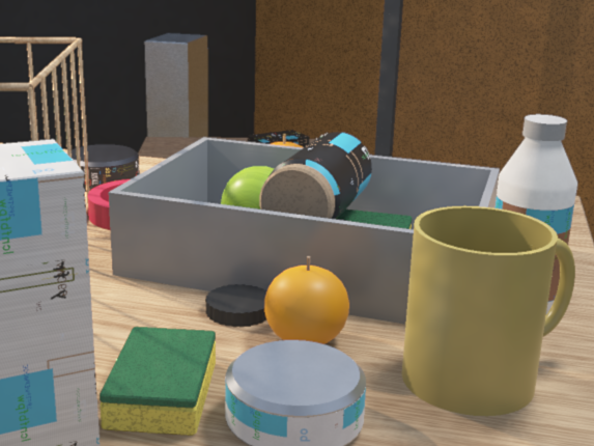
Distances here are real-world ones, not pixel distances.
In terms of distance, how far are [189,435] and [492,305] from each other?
197 millimetres

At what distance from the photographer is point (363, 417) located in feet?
1.654

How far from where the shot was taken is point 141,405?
0.489 m

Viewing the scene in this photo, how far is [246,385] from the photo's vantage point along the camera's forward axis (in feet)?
1.595

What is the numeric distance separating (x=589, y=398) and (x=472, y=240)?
12.7 centimetres

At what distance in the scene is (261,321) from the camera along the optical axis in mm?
637

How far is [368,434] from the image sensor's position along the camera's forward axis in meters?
0.506

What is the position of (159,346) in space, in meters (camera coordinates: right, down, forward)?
(-0.091, 0.081, 0.545)

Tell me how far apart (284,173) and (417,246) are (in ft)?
0.571

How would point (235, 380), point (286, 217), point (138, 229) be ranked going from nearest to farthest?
point (235, 380), point (286, 217), point (138, 229)

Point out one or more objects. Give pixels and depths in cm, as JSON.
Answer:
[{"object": "cap", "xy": [236, 305], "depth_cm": 63.8}, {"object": "jar", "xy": [318, 178], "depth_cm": 66.2}, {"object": "can", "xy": [294, 398], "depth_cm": 47.5}, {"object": "mug", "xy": [481, 307], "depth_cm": 50.4}]

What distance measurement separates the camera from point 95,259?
74.3 cm

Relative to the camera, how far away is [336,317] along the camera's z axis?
582 millimetres

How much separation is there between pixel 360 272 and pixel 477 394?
151 mm

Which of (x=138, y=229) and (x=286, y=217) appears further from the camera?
(x=138, y=229)

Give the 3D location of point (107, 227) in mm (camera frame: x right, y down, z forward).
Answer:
(-187, 5, 813)

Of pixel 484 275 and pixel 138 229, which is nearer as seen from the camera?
pixel 484 275

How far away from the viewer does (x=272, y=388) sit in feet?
1.588
